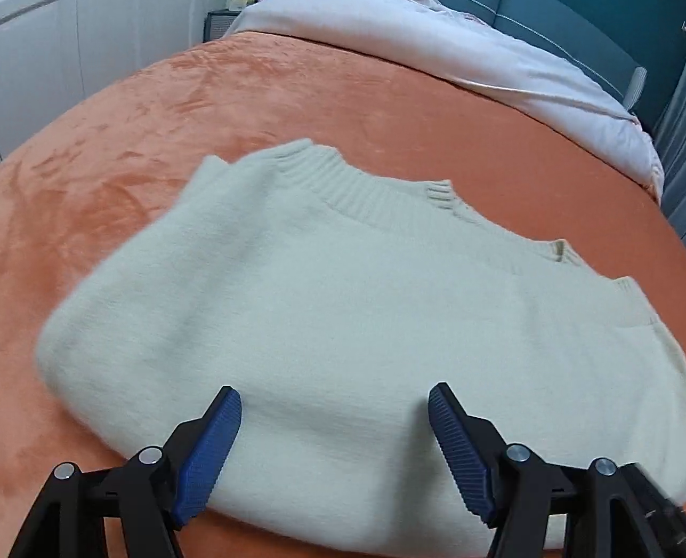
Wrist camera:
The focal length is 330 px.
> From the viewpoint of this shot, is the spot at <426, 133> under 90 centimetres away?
Yes.
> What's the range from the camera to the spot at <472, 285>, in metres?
0.198 metres.
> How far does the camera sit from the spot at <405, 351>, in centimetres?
15.0 centimetres.
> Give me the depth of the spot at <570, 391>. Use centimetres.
15.3 centimetres.
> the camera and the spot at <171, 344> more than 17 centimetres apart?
No.
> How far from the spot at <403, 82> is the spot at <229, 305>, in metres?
0.649 metres.
